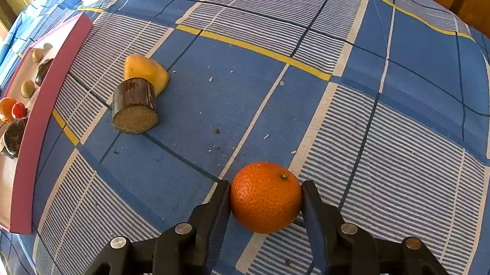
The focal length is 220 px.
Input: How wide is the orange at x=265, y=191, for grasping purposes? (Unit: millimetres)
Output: 36 millimetres.
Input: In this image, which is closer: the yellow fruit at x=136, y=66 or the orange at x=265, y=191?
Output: The orange.
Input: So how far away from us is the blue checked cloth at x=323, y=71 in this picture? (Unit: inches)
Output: 6.8 inches.
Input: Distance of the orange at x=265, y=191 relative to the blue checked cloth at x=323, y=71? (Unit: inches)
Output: 4.5 inches.
